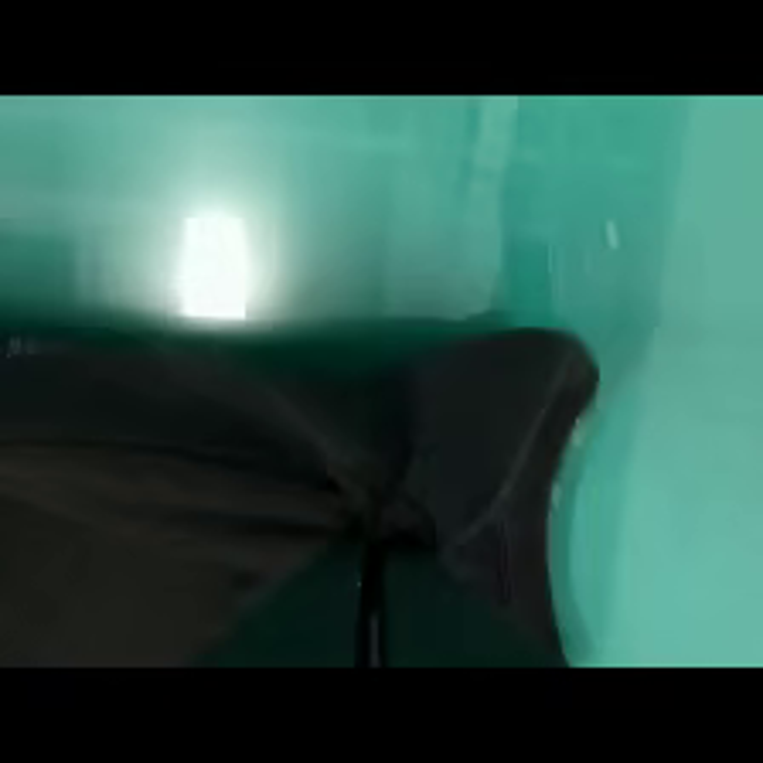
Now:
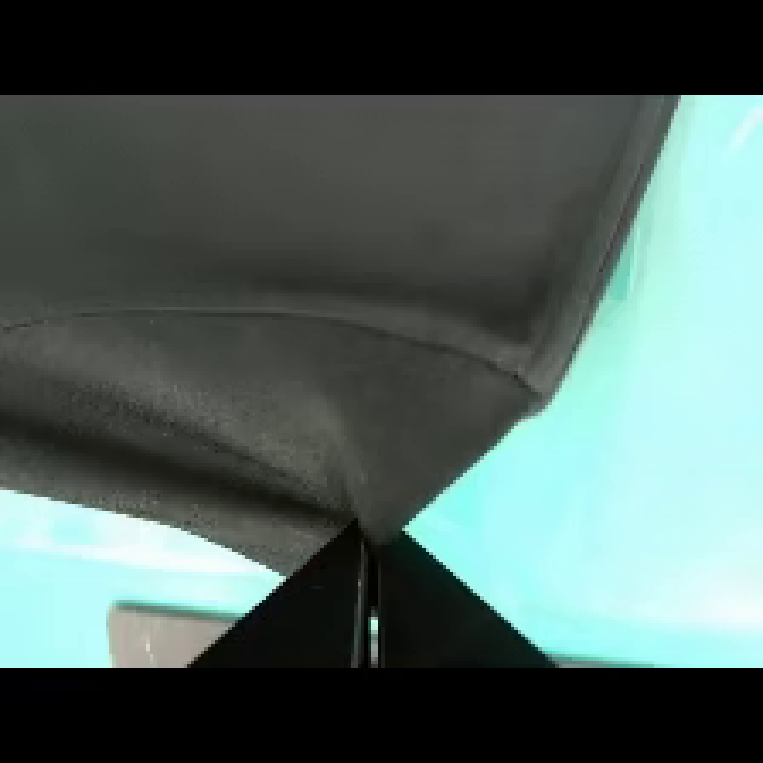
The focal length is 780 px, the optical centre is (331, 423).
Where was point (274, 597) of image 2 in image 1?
on the gripper
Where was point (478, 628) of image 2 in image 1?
on the gripper
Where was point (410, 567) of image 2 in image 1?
on the gripper
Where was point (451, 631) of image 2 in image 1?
on the gripper
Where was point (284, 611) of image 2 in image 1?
on the gripper
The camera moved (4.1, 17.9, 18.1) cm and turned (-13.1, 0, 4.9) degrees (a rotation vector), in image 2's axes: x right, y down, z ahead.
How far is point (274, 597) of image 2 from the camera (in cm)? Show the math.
Same point in image 1: it moves with the camera, so can't triangulate
Depth ≈ 12.6 cm
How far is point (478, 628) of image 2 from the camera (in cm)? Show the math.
Same point in image 1: it moves with the camera, so can't triangulate
Depth ≈ 11.5 cm
